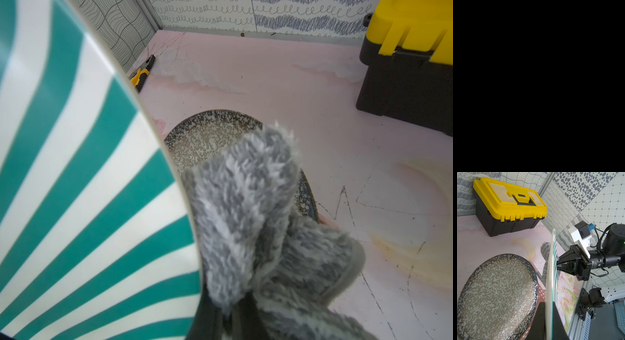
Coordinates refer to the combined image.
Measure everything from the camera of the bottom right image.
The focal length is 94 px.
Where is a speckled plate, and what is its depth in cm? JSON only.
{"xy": [498, 294], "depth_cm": 29.5}
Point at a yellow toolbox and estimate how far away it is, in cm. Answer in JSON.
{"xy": [508, 201], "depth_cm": 38.5}
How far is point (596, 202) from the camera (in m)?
0.636
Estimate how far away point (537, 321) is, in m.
0.069
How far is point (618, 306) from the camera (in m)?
0.765
